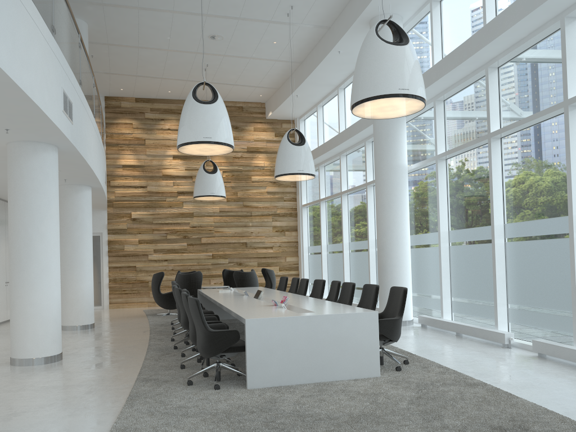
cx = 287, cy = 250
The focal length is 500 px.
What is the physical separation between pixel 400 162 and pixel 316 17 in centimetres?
398

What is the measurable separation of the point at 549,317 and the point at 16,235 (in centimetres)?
736

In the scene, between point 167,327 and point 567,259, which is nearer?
point 567,259

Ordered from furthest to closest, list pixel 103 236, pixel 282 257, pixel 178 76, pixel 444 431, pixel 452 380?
pixel 282 257 > pixel 103 236 > pixel 178 76 > pixel 452 380 > pixel 444 431

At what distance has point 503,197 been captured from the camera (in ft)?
25.0

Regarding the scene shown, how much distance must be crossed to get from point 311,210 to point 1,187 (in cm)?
895

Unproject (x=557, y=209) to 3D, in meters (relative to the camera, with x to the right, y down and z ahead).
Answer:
(3.52, -0.54, 6.53)

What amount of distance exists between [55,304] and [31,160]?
2.04m

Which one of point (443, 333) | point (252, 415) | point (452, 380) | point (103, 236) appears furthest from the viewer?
point (103, 236)

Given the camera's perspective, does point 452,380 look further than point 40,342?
No

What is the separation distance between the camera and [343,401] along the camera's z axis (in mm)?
4613

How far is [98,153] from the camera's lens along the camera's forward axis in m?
10.1

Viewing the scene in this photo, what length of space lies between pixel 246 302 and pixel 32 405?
323 centimetres

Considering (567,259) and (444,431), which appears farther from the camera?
(567,259)

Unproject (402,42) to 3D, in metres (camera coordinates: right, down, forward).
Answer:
(1.30, -2.36, 5.65)

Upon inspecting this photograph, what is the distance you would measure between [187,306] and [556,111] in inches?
206

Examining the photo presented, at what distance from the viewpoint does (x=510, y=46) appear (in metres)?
7.10

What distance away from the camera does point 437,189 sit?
362 inches

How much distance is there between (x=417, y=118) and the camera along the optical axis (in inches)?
401

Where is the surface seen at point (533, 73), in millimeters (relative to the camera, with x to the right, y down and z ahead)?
(3399, -2452, 6906)

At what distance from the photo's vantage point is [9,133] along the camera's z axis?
21.2ft

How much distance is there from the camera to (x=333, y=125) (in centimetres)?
1463

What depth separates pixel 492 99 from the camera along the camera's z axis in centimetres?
765
